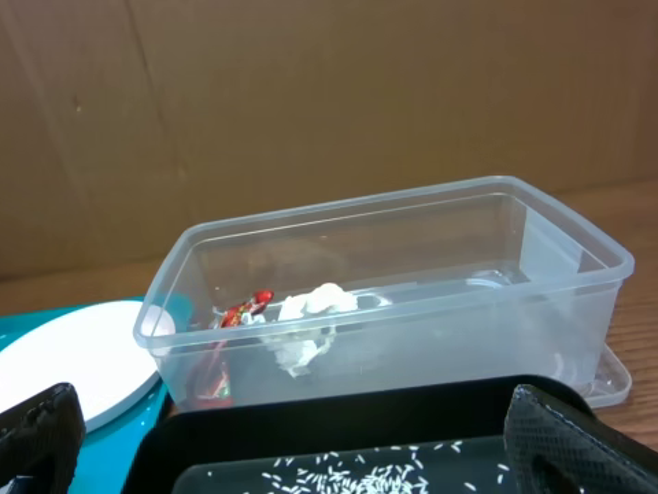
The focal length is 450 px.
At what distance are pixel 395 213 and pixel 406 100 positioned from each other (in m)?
0.207

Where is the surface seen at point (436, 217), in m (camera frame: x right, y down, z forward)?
(0.103, -0.029, 0.442)

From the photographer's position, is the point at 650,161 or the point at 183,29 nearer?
the point at 183,29

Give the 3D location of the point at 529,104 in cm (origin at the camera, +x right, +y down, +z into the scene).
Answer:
(25.7, -18.3, 59.2)

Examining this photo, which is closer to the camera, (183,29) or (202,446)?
(202,446)

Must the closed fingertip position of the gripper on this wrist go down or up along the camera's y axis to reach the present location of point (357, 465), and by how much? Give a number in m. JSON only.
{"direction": "down", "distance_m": 0.105}

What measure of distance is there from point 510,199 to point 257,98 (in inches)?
12.76

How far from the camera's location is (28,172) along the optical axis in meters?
0.565

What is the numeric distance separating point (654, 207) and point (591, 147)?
11.8cm

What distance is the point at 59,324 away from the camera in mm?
453

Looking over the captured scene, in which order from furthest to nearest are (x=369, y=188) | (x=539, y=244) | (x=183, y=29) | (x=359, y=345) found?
(x=369, y=188)
(x=183, y=29)
(x=539, y=244)
(x=359, y=345)

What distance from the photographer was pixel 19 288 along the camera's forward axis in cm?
60.5

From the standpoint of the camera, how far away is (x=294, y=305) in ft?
1.315

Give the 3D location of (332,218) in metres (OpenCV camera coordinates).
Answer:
(0.002, -0.028, 0.439)

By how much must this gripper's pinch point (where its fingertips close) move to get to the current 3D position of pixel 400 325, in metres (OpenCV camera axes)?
(0.052, 0.015, 0.188)

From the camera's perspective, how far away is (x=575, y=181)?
25.46 inches

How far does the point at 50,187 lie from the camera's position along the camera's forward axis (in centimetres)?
57.8

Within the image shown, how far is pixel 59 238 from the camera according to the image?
0.613 metres

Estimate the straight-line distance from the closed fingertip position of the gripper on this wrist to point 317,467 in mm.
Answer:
222

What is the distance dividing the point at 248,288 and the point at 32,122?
1.213 feet

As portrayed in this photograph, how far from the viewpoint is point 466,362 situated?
12.02 inches

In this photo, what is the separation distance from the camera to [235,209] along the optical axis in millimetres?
618

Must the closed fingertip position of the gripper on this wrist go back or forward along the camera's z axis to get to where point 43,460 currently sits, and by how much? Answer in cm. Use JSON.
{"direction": "back", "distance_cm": 1.7}

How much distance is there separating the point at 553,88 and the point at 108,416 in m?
0.619

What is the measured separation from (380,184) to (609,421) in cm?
39.5

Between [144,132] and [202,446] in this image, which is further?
[144,132]

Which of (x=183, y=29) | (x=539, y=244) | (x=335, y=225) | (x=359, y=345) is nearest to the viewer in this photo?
(x=359, y=345)
